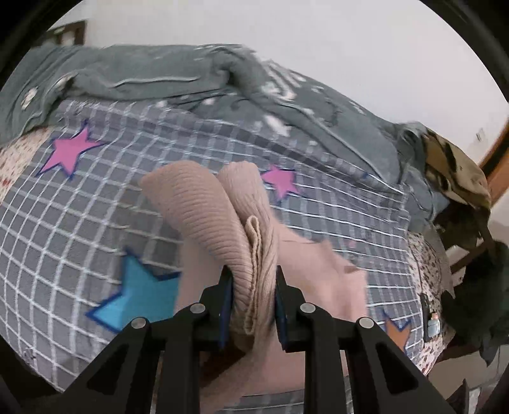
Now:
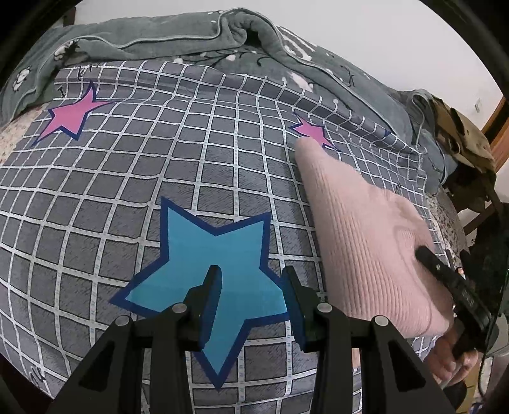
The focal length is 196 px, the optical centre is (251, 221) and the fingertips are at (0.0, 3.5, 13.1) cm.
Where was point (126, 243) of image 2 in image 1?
[98, 278]
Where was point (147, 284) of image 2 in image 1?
[110, 308]
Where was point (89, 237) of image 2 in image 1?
[74, 268]
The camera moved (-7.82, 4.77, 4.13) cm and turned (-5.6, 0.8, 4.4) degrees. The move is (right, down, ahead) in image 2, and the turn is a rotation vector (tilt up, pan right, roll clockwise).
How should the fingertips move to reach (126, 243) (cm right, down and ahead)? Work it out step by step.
Same point in image 1: (98, 278)
Lens distortion: too large to triangulate
Depth by eye ≈ 14.4 cm
Right of the camera ≈ -10.8 cm
Down from the camera ≈ 1.9 cm
Offset = (right, down, depth) - fingertips = (-10.8, 1.9, 14.4) - (0.0, 3.5, 13.1) = (-10.8, -1.6, 1.3) cm
Would closing now pinch that exact spot? no
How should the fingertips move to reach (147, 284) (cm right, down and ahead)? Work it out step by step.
Same point in image 1: (110, 308)
Lens distortion: too large to triangulate
Depth by eye ≈ 13.4 cm
Right of the camera ≈ -8.3 cm
Down from the camera ≈ 5.0 cm
Offset = (right, down, depth) - fingertips = (-8.3, 5.0, 13.4) - (0.0, 3.5, 13.1) = (-8.3, 1.5, 0.3) cm
Would closing now pinch that exact spot? no
